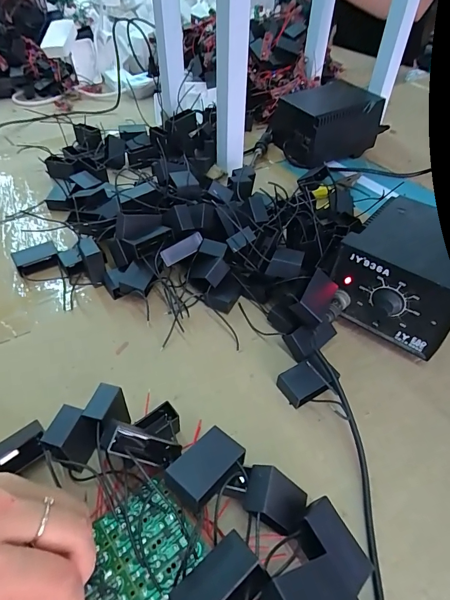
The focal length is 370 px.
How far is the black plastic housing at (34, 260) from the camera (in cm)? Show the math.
Opposite edges: (14, 265), (57, 251)
Real size: about 5.3 cm
Size in pixels = sqrt((57 - 14)^2 + (265 - 251)^2) = 45 px
Distance = focal length * real size / size in pixels = 370 * 5.3 / 45 = 43.6 cm
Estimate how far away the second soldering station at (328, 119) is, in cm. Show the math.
Opposite edges: (272, 137), (383, 109)
Real size: about 19.9 cm
Size in pixels = sqrt((383 - 272)^2 + (137 - 109)^2) = 114 px
Distance = focal length * real size / size in pixels = 370 * 19.9 / 114 = 64.6 cm
